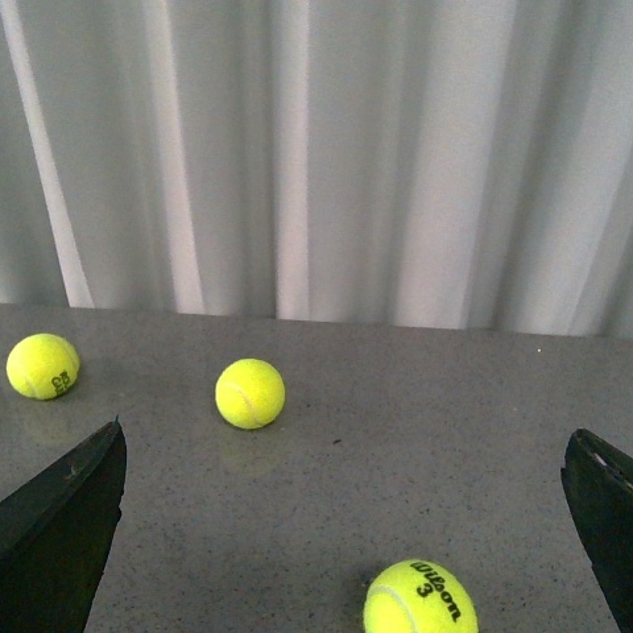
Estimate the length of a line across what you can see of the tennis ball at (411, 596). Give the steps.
Real span ≈ 6.1 cm
Edges: (367, 596), (468, 596)
Apparent span = 468 - 367 = 101 px
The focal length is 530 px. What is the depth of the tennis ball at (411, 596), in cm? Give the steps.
Distance = focal length × real span / apparent span = 530 × 6.1 / 101 = 32.0 cm
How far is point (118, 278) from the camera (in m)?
0.725
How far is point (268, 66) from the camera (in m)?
0.573
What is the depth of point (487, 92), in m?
0.542
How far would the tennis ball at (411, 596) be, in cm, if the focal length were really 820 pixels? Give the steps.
Distance = focal length × real span / apparent span = 820 × 6.1 / 101 = 49.5 cm
